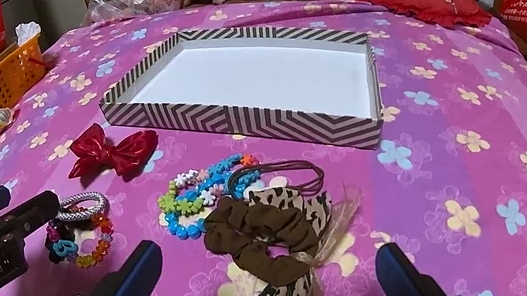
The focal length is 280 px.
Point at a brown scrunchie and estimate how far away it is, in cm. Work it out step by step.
Pixel: (234, 226)
Opposite edges: (243, 269), (278, 207)
Size in pixels = sqrt((278 - 243)^2 + (269 - 207)^2) = 71 px
Real size: about 4.5 cm
Depth = focal length * real size / size in pixels = 280 * 4.5 / 71 = 17.7 cm
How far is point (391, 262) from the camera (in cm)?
9.7
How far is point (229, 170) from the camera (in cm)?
25.2
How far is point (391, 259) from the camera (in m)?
0.10
